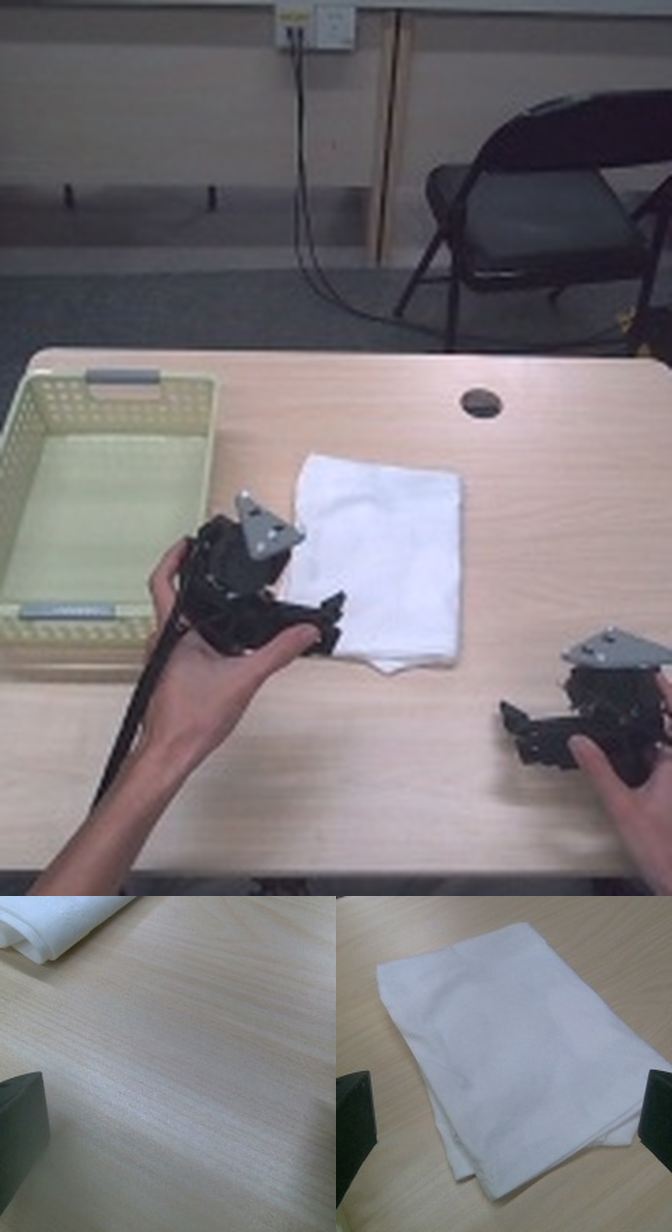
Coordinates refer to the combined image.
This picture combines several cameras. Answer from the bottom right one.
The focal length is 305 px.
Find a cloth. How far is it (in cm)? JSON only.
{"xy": [515, 1049], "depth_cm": 24.2}
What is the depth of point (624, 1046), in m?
0.233
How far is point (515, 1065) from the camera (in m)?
0.233
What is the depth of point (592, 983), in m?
0.292
